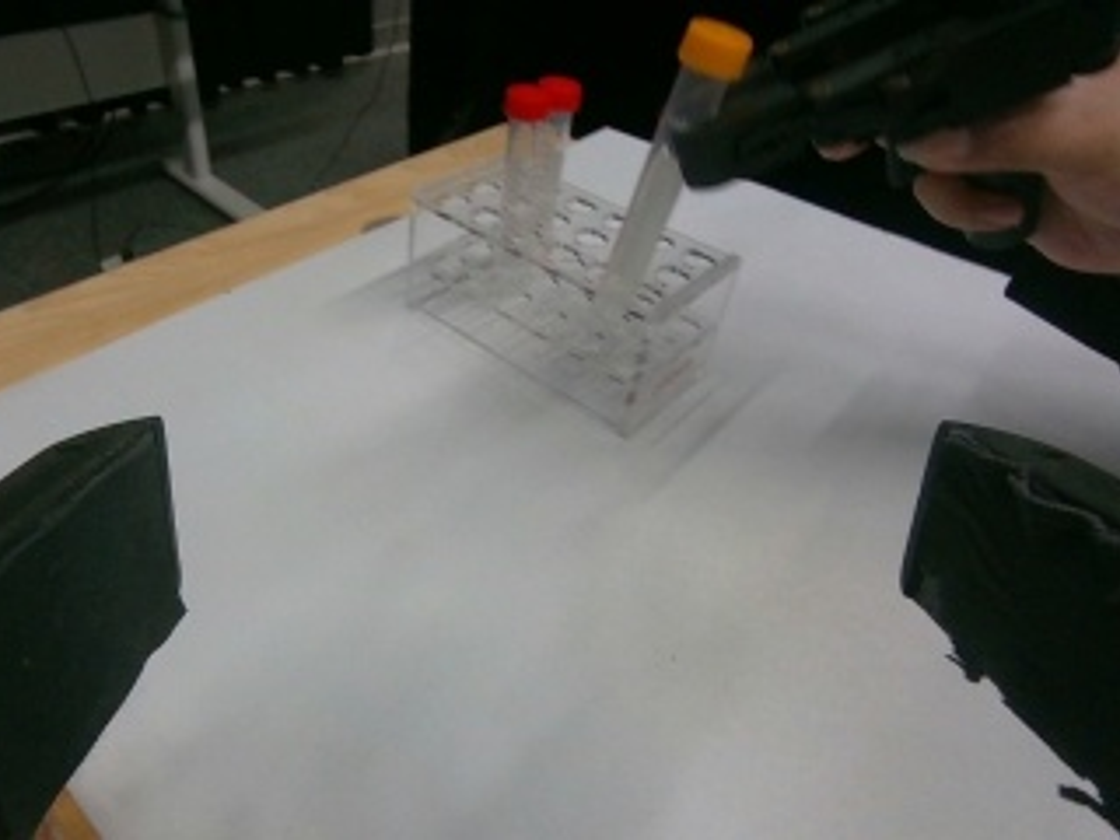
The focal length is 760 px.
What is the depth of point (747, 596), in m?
0.310
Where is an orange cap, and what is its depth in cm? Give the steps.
Position in the image: (712, 43)
Edges: (683, 38), (746, 59)
Size in pixels = √((746 - 683)² + (59 - 38)²) = 66 px
Real size ≈ 2.1 cm
Distance = focal length · real size / size in pixels = 760 · 2.1 / 66 = 24.2 cm
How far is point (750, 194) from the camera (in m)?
0.598
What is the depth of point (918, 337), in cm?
46.2
